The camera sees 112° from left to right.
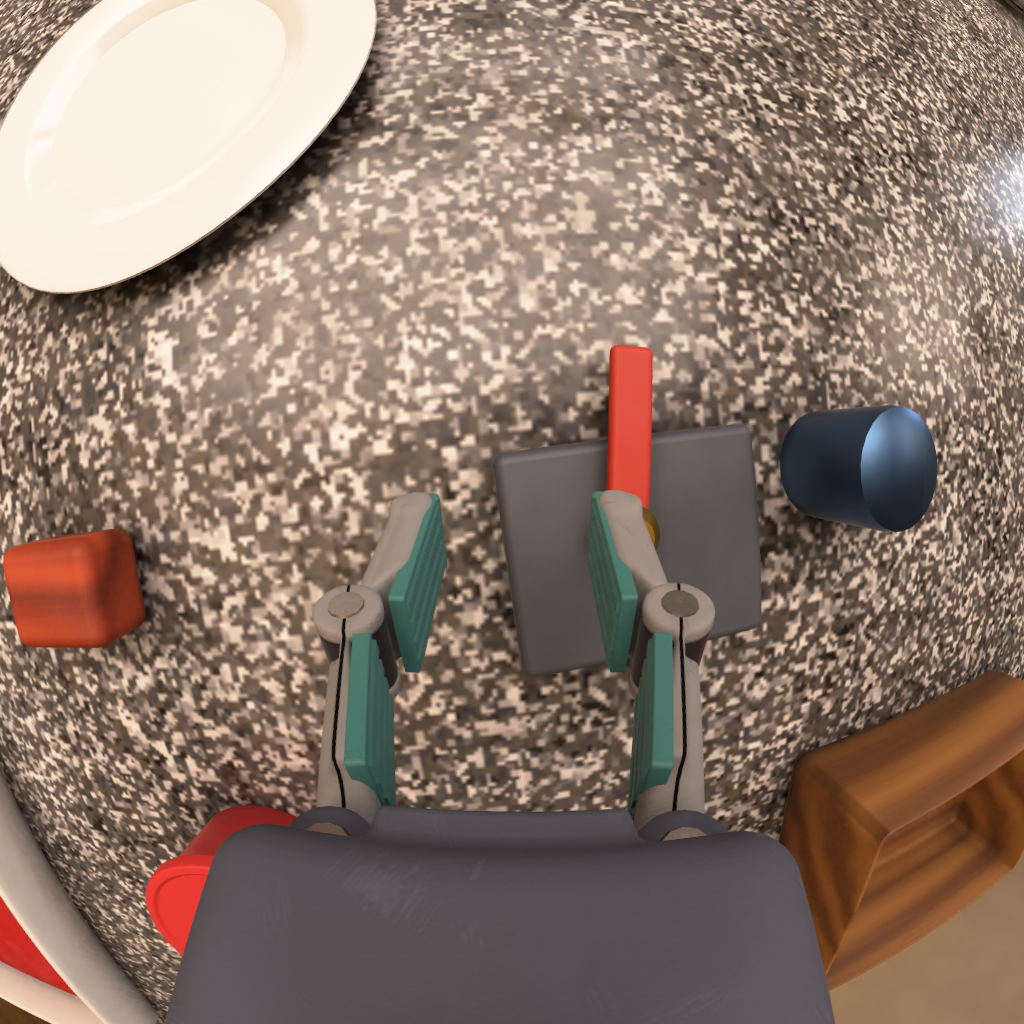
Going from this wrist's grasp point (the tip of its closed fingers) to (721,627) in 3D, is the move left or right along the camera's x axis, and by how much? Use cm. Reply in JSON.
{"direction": "right", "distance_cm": 9.8}

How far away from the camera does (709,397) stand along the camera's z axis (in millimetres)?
231

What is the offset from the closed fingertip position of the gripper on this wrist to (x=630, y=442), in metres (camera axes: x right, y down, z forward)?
(0.046, -0.040, 0.067)

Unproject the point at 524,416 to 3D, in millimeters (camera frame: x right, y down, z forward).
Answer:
(5, -41, 224)

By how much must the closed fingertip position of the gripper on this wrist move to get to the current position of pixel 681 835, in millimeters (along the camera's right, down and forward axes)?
(21, 31, -78)

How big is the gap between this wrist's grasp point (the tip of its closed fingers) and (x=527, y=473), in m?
0.082

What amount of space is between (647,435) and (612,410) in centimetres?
1.7

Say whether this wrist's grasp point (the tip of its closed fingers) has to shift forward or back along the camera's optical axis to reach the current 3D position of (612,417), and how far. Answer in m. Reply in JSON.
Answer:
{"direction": "forward", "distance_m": 0.067}

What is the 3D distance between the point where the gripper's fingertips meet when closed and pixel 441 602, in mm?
103

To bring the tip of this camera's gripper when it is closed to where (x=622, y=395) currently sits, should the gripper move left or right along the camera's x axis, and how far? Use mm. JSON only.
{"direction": "right", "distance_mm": 43}

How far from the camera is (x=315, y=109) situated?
0.181 meters

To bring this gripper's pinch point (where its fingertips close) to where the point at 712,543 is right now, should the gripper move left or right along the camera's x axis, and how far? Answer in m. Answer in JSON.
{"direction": "right", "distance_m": 0.089}

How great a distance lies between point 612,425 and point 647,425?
14 millimetres

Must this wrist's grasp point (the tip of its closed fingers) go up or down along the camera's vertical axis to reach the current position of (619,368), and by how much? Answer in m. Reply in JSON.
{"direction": "up", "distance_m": 0.069}

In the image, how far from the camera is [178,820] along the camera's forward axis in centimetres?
22.9

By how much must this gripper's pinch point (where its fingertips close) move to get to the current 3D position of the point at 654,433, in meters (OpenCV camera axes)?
(0.061, -0.046, 0.084)

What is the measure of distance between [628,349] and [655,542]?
7.8 cm

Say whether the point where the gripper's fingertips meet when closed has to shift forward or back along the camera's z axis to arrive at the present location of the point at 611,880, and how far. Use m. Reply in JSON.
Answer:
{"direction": "back", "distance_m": 0.092}

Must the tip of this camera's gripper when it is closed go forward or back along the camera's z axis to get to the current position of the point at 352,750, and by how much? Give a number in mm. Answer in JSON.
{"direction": "back", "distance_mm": 62}

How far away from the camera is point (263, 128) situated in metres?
0.181
